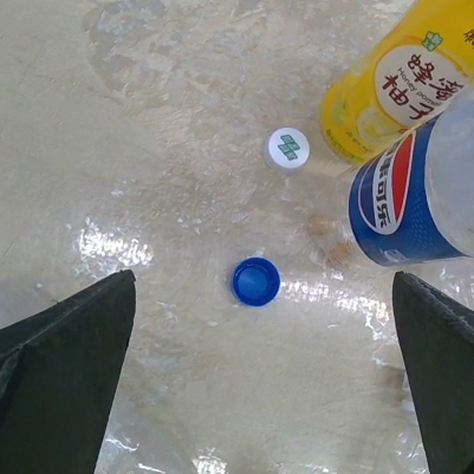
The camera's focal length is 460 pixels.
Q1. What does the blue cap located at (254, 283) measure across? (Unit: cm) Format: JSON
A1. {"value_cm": 3.0}

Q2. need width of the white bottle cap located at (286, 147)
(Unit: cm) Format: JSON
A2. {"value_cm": 3.0}

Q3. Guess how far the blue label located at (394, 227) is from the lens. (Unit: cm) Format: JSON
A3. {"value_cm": 20.9}

